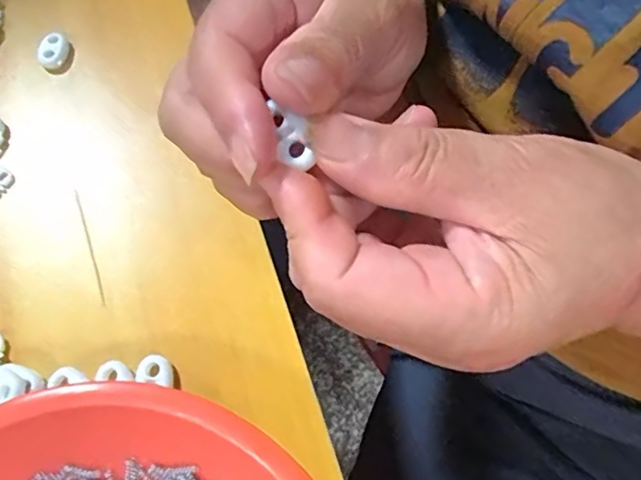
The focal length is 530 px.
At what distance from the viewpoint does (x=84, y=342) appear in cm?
22.4

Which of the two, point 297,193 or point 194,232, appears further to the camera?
point 194,232

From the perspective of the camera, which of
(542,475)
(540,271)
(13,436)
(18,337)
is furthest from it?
(542,475)

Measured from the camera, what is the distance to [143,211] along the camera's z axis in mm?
249

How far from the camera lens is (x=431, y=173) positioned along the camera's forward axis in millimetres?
135

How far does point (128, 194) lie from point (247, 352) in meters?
0.098

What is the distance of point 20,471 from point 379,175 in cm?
17.2

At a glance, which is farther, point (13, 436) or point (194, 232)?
point (194, 232)

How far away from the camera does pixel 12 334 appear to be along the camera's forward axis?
224 millimetres

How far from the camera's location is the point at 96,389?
0.192 metres

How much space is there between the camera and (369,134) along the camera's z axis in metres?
0.139

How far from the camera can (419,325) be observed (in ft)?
0.422

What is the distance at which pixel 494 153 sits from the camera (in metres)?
0.137

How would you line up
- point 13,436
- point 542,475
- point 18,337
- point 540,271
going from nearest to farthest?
point 540,271 < point 13,436 < point 18,337 < point 542,475

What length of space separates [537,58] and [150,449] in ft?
0.637

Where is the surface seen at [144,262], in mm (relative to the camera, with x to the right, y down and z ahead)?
(-81, 10, 239)

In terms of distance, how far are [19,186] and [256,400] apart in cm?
15.6

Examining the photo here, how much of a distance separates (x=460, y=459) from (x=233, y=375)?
14.7cm

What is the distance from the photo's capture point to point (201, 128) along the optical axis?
0.146 meters

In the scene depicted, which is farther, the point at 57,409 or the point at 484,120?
the point at 484,120

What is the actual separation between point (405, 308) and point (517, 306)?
2.6 centimetres

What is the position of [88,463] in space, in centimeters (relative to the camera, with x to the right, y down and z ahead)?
(-8.7, 8.4, 19.7)

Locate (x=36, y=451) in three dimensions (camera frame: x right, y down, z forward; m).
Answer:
(-0.105, 0.078, 0.192)
